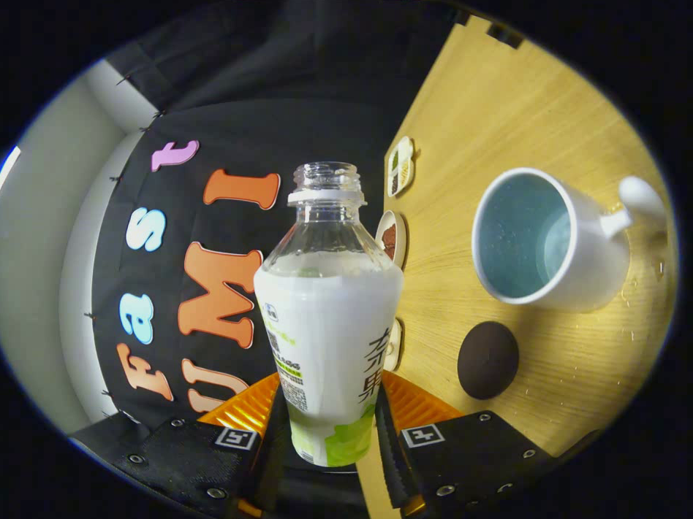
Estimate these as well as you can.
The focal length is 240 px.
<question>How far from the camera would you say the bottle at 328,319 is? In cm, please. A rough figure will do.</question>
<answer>Roughly 7cm from the viewpoint.</answer>
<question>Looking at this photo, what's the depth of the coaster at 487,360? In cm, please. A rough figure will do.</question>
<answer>18cm from the camera.</answer>
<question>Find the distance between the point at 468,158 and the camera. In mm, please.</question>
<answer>About 278mm.</answer>
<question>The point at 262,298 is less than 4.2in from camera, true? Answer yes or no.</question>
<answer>yes</answer>
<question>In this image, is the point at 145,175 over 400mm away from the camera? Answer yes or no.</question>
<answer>yes</answer>
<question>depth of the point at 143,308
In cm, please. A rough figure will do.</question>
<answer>64cm.</answer>
